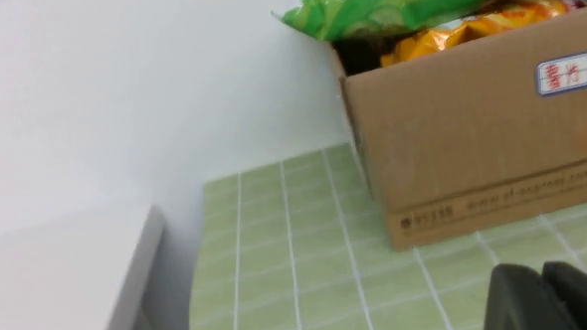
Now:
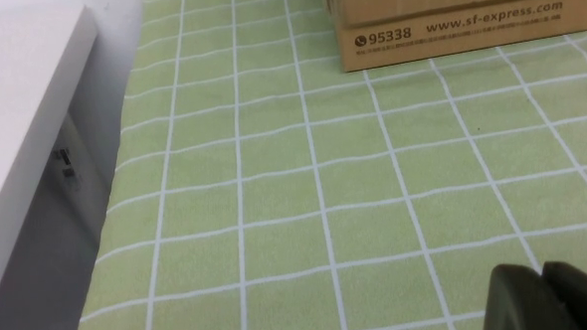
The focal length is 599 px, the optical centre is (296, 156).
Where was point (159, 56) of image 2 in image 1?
[221, 248]
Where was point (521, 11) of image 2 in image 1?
[555, 182]
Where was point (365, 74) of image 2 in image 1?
[416, 250]
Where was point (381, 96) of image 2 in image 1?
[434, 274]
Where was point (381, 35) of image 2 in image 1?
[424, 215]
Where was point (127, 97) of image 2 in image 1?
[194, 292]
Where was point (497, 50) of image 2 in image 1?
[541, 218]
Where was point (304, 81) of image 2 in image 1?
[358, 263]
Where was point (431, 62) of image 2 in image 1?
[478, 235]
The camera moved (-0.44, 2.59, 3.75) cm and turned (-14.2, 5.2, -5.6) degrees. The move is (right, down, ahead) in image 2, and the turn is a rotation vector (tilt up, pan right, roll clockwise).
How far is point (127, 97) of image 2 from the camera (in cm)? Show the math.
In image 1: (194, 292)
Lens distortion: small
With the camera's turn undone = (194, 292) rotated by (14.2, -5.2, 5.6) degrees = (134, 129)
Shift in y = 129 - 97 = 32 px
Pixels from centre = 129 - 156 = -27 px
Depth = (focal length · move down - pixels from centre · move ahead) / shift = (599 · 2.59 - (-27) · 3.75) / 32 = (1551.41 - (-101.25)) / 32 = 1652.66 / 32 = 51.6 cm
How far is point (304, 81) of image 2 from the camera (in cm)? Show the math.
In image 1: (358, 263)
Lens distortion: small
With the camera's turn undone = (358, 263) rotated by (14.2, -5.2, 5.6) degrees = (299, 116)
Shift in y = 116 - 81 = 35 px
Pixels from centre = 116 - 156 = -40 px
Depth = (focal length · move down - pixels from centre · move ahead) / shift = (599 · 2.59 - (-40) · 3.75) / 35 = (1551.41 - (-150)) / 35 = 1701.41 / 35 = 48.6 cm
